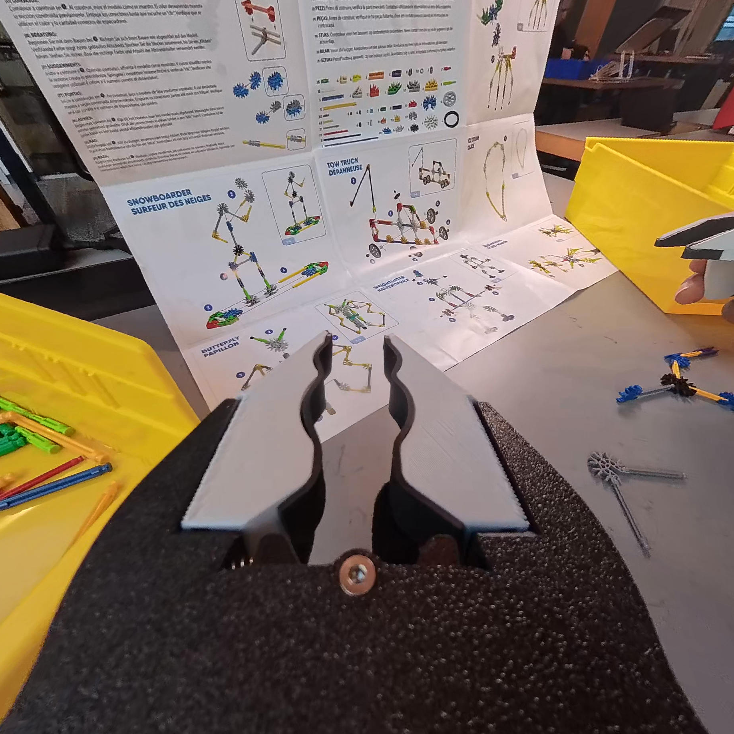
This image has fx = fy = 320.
the yellow bin at pixel [75, 385] or the spot at pixel [629, 372] nearer camera = The yellow bin at pixel [75, 385]
depth reading for the folded-out instruction sheet at pixel [394, 219] = 0.391 m
relative depth the spot at pixel [623, 451] wrt the spot at pixel [76, 372] = 0.062 m
distance from camera to the spot at pixel [182, 177] = 0.279 m
